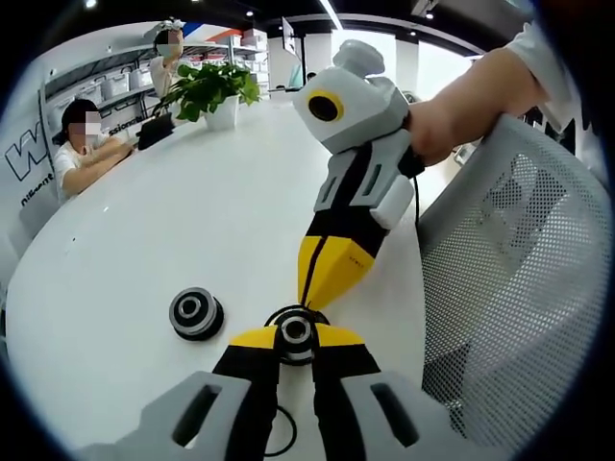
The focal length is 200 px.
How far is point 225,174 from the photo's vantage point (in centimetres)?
33.8

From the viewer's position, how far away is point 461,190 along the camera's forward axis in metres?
0.178

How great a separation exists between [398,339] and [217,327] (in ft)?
0.455

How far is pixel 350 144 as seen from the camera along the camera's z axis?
14.9 cm

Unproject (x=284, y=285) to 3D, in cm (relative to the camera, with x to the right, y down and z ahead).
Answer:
(-1.7, 4.4, 17.0)

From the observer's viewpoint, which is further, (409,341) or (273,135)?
(273,135)

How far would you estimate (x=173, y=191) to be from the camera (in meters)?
0.307

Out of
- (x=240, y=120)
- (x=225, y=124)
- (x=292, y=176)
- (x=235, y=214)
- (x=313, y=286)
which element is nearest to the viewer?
(x=313, y=286)

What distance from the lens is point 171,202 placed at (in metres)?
0.279

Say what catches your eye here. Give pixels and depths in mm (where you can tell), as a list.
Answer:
- metal wheel (295, 331): 127 mm
- grey mesh chair (519, 289)
- person (82, 144)

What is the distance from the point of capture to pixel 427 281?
18.8cm

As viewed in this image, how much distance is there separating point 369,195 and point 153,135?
105.0cm

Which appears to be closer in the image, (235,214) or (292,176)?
(235,214)

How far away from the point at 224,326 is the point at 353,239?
118 mm

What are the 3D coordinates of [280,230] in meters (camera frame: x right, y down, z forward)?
(-0.028, -0.004, 0.222)

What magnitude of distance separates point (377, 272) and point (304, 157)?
0.940 feet

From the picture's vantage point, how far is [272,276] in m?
0.178

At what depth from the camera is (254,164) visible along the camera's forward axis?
0.364m
